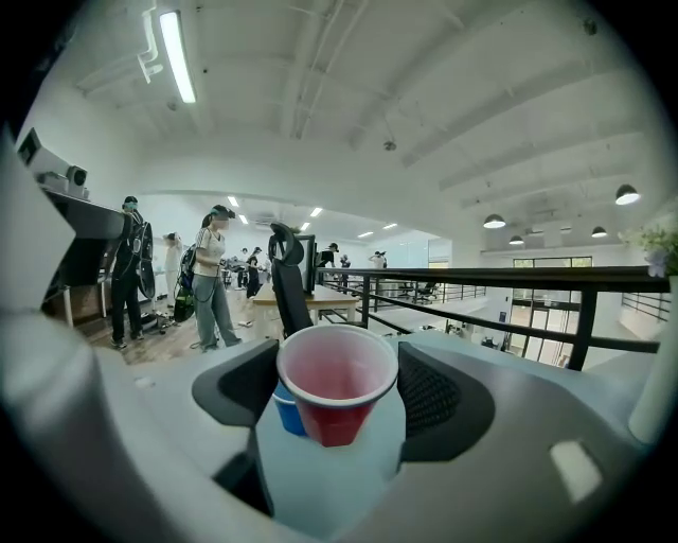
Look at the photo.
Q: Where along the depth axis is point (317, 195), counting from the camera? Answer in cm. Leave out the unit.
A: 285.5
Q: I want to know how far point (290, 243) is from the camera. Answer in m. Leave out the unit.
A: 0.550
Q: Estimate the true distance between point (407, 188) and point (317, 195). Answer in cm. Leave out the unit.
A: 231.1
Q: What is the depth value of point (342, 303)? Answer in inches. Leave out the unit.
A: 48.6
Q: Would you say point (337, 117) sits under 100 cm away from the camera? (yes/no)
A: no
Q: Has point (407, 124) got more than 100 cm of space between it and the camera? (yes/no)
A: yes
